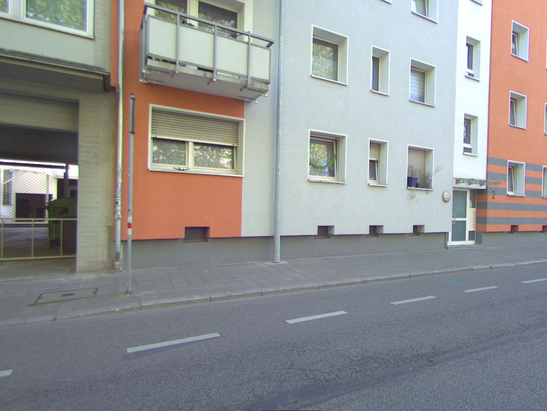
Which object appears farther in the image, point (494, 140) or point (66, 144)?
point (494, 140)

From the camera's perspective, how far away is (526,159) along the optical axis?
45.7 feet

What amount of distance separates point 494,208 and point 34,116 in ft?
49.2

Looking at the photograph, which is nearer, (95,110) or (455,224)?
(95,110)

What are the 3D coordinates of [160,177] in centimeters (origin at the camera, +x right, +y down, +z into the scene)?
(-246, -59, 752)

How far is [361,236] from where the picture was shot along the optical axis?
33.5 feet

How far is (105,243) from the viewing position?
23.9ft

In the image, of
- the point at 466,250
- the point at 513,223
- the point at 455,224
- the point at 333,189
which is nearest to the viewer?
the point at 333,189

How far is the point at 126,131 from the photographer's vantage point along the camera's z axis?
7033 mm

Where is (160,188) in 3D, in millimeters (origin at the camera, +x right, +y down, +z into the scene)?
(-2457, -345, 7515)

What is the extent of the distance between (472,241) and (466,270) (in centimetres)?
540

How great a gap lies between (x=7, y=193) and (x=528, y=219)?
31643 mm

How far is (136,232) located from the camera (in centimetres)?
733

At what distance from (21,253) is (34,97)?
384 cm

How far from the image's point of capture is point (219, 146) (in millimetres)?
8601

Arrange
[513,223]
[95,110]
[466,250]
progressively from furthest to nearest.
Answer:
[513,223] → [466,250] → [95,110]

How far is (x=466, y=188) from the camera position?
12.9 m

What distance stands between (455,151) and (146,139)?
411 inches

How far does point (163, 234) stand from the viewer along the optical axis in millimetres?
7555

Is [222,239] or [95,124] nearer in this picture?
[95,124]

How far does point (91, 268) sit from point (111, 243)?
1.94 feet

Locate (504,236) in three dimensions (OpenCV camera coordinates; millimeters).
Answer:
(9770, 1276, 13605)

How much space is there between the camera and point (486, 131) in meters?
12.7
